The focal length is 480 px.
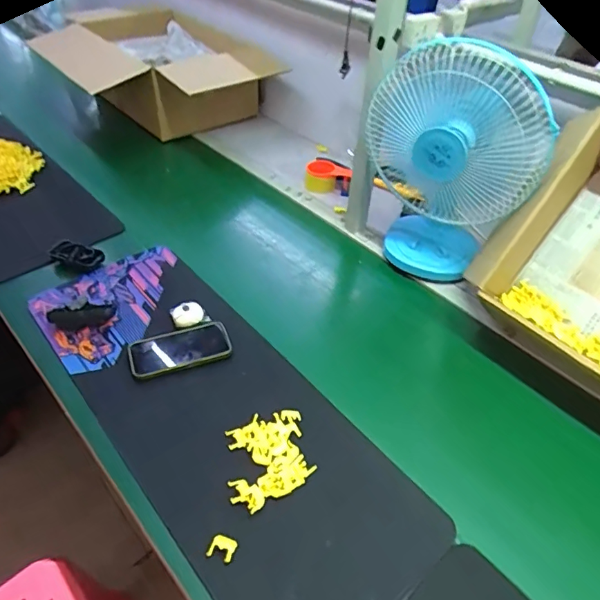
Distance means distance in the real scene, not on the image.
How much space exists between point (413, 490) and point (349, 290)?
60.4cm

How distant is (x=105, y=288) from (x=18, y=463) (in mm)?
747

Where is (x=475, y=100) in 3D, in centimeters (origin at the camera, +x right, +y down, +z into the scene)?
(29.7, -33.8, 81.7)

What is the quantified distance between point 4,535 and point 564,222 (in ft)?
5.25

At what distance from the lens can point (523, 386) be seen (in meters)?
0.87

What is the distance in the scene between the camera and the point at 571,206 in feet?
3.12

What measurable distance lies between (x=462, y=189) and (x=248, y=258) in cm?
53.4

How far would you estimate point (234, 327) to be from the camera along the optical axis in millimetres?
843

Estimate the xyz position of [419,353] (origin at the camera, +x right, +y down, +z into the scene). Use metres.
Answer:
(0.269, 0.121, 1.088)

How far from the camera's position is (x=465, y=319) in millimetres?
1047

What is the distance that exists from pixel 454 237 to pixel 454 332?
0.21m

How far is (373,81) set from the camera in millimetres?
980

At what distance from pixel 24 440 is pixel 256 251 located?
2.789 feet

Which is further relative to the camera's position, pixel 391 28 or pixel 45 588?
pixel 391 28

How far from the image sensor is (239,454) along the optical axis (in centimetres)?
70.3

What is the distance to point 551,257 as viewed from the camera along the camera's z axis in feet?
3.17

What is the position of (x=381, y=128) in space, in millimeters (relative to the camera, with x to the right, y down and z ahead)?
(166, -348, 978)

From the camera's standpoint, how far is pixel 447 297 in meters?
1.06

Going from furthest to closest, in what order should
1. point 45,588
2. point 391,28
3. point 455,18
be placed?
point 455,18
point 391,28
point 45,588

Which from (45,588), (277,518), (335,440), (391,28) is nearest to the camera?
(277,518)

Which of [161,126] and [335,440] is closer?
[335,440]

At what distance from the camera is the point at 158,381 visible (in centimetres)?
80.1

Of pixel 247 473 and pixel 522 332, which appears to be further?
pixel 522 332
